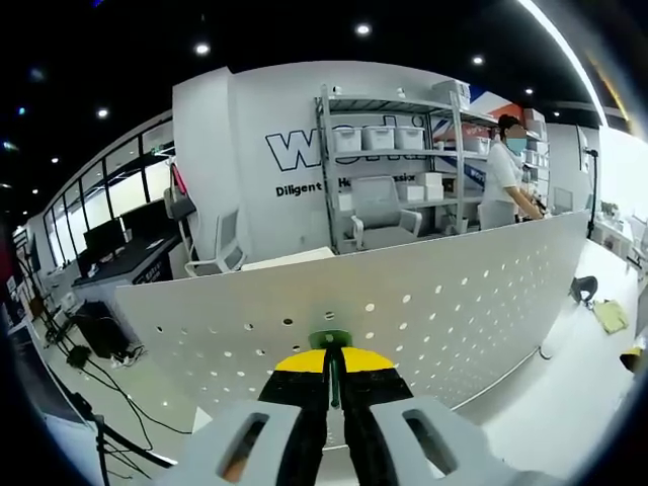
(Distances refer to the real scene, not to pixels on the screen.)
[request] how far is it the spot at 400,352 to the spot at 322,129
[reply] 8.0 feet
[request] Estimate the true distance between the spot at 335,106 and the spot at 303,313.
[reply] 7.5 feet
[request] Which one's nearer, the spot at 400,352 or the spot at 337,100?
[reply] The spot at 400,352
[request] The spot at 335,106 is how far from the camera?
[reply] 6.1 feet
